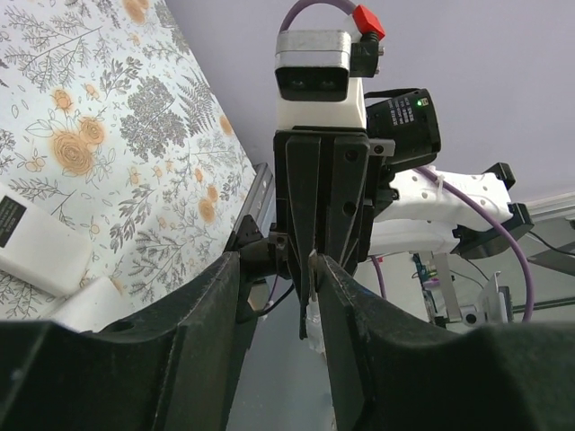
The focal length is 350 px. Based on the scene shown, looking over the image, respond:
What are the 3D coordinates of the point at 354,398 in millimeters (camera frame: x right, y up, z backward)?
(15, -37, -73)

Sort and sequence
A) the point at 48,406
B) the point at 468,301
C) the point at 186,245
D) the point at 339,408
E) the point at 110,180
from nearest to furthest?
the point at 48,406, the point at 339,408, the point at 110,180, the point at 186,245, the point at 468,301

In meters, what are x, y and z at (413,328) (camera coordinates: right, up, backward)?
(0.027, -0.023, -0.072)

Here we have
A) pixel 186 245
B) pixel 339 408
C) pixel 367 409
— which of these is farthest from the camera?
pixel 186 245

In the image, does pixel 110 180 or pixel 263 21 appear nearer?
pixel 110 180

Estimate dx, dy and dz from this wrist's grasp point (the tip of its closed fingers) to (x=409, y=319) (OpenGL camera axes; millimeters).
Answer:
(31, -5, 69)

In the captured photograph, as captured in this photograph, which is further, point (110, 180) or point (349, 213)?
point (110, 180)

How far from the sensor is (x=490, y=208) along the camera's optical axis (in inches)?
16.33

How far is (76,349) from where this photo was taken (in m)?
0.037

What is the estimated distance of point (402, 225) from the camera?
0.497 metres

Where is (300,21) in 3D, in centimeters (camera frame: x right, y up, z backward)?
(3.6, 35.0, -62.2)

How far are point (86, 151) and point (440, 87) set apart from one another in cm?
60.5

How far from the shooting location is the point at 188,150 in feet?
1.747

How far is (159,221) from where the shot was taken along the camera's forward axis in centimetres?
43.1

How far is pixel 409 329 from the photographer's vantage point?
0.070 m

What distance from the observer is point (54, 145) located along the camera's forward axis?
0.324 m

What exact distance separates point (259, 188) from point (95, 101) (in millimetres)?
397

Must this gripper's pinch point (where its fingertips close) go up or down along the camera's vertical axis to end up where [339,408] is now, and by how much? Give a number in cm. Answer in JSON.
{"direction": "down", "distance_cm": 3.1}

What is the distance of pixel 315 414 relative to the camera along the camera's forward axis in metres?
0.705

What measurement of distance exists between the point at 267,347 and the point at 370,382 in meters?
0.568

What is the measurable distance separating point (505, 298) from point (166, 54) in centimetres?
74.1

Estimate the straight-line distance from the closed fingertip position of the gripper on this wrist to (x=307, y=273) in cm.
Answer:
7.1

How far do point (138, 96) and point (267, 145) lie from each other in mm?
357

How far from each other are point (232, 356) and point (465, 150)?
1.986ft

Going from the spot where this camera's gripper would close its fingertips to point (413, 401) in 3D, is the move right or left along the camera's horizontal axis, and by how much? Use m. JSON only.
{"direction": "right", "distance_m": 0.020}

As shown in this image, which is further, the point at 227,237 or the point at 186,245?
the point at 227,237

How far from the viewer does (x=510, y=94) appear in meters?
0.644
